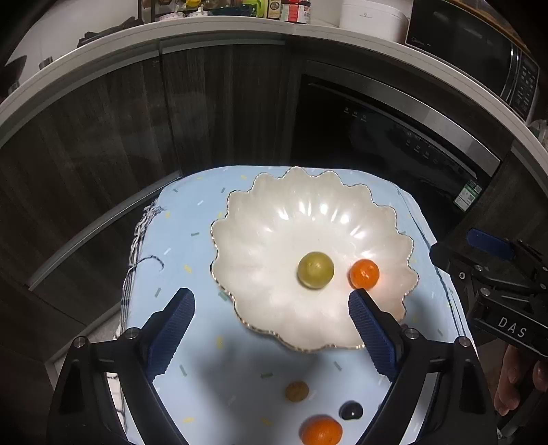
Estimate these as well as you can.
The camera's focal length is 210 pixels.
From where the camera is, is the surface at (x=109, y=127) the more distant one compared to the surface at (x=118, y=261)? Yes or no?
Answer: No
Depth of the surface at (x=318, y=320) from the viewer, in cm? No need to be exact.
Answer: 25 cm
The blue cloth at pixel (x=192, y=246) is how far from the camera, in cm? No need to be exact.
Answer: 31 cm
Compute the norm of the vector from the blue cloth at pixel (x=192, y=246) to the surface at (x=400, y=169). Measure in cm. No need to be exact.
Answer: 52 cm
How far away does the green fruit at pixel (x=315, y=269) sit from the point where this was shot, in cm? No need to be exact.
Answer: 26 cm
Tell me the distance between the camera and the white bowl at pixel (x=274, y=308). Measure in cm. No need to be exact.
Answer: 26 cm
From the camera's point of view, is the surface at (x=353, y=160) or the surface at (x=290, y=363) farther away?
Answer: The surface at (x=353, y=160)
